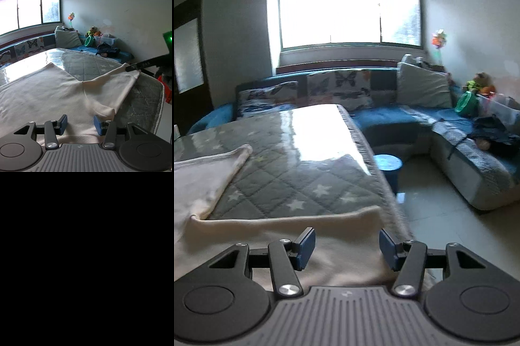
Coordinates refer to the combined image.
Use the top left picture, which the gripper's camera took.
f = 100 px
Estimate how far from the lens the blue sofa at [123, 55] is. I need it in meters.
1.553 m
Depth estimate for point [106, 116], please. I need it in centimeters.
15.8 cm
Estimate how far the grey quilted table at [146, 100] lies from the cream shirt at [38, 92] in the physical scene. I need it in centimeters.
28.0 cm
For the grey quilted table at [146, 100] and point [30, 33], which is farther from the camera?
Point [30, 33]
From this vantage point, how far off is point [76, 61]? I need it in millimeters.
425 mm
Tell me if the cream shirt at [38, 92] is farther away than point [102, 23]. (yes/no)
No
